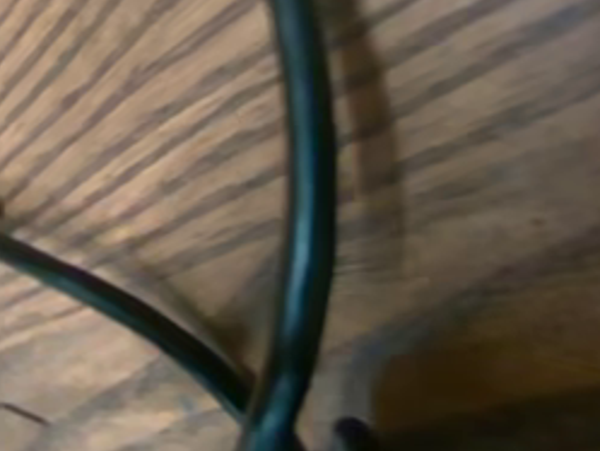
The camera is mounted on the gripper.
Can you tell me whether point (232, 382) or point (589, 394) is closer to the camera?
point (589, 394)
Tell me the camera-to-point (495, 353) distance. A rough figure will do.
9 cm
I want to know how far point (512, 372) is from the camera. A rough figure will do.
9 cm
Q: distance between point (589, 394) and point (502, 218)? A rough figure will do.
2 cm
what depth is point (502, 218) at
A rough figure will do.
8 cm
